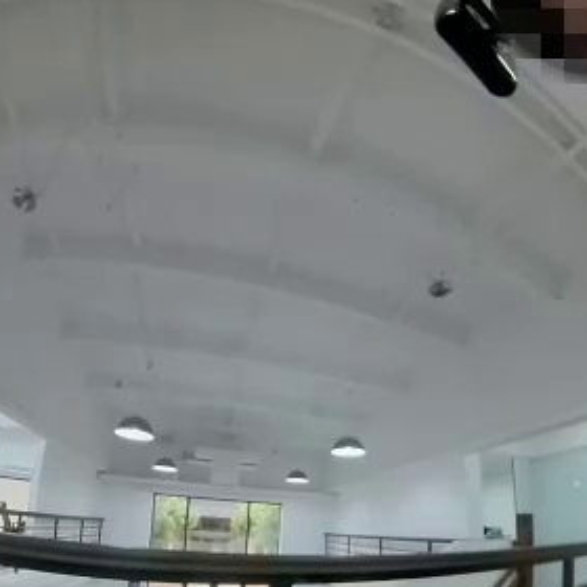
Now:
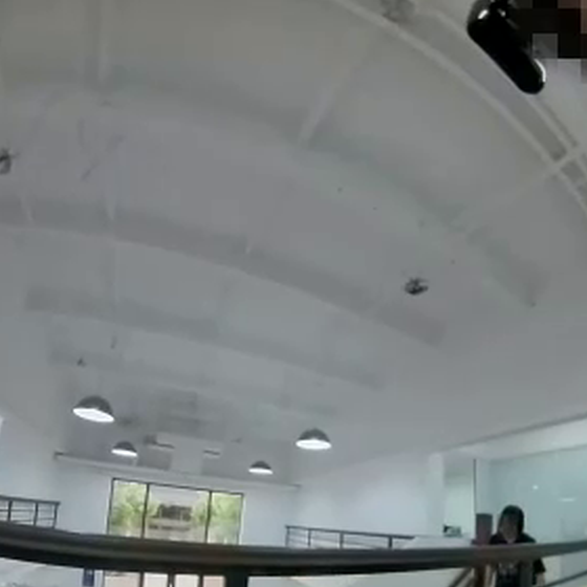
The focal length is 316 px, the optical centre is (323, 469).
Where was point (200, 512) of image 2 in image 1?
[239, 523]
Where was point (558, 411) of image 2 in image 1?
out of view
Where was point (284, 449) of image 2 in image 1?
[319, 458]
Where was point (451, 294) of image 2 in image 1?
[477, 293]
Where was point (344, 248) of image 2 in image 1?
[366, 256]
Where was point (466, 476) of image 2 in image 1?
[505, 476]
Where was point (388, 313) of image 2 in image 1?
[415, 317]
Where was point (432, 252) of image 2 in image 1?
[454, 253]
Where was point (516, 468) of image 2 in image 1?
[556, 465]
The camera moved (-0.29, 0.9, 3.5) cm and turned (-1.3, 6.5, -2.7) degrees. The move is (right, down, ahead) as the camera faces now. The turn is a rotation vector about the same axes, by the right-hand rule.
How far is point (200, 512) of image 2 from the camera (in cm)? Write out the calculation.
In image 1: (239, 523)
Lens distortion: small
Corrected for the turn = (239, 523) rotated by (1.3, -6.5, 2.7) degrees = (197, 513)
Disparity in x = 197 - 200 = -3 px, too small to triangulate
Depth by eye: about 629.6 cm
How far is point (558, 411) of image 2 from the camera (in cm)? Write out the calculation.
In image 1: out of view, so can't triangulate
Depth by eye: about 280.0 cm
